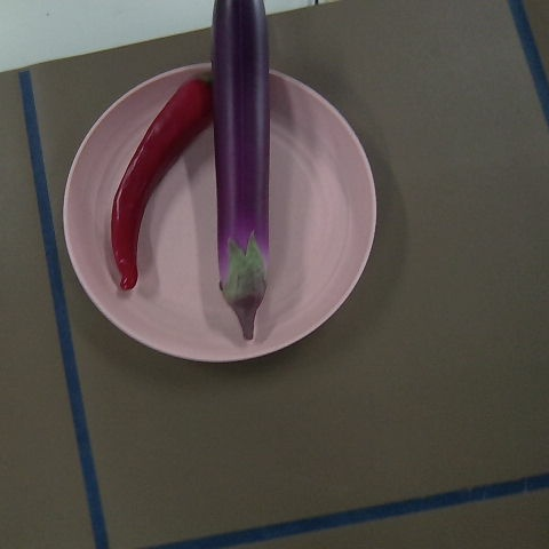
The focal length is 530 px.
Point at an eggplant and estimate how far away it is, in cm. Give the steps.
Position in the image: (241, 134)
Opposite edges: (216, 170), (267, 169)
Apparent size = sqrt((267 - 216)^2 + (170 - 169)^2) = 51 px
Real size: about 3.7 cm
Depth = focal length * real size / apparent size = 530 * 3.7 / 51 = 38.5 cm
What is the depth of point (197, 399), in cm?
40.2
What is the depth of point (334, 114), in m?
0.395
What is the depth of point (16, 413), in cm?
41.0
